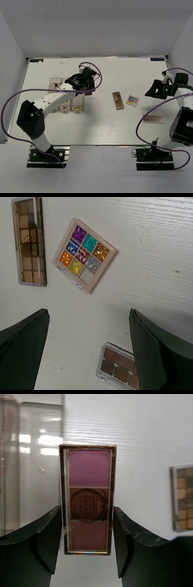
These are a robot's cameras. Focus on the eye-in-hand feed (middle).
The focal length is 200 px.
<question>camera to the beige palette at pixel column 28, row 240 distance pls</question>
<answer>Along the camera's viewing axis, the beige palette at pixel column 28, row 240 is 0.298 m out.</answer>
<question>How far from the camera would you say the mauve palette at pixel column 120, row 367 is?</question>
<answer>In camera coordinates, the mauve palette at pixel column 120, row 367 has a depth of 0.260 m.</answer>
<question>depth of the multicolour palette at pixel column 84, row 255</question>
<answer>The multicolour palette at pixel column 84, row 255 has a depth from the camera of 0.253 m.</answer>
<question>How far does the camera sit from pixel column 120, row 384?</question>
<answer>The distance between the camera and pixel column 120, row 384 comes out to 0.267 m.</answer>
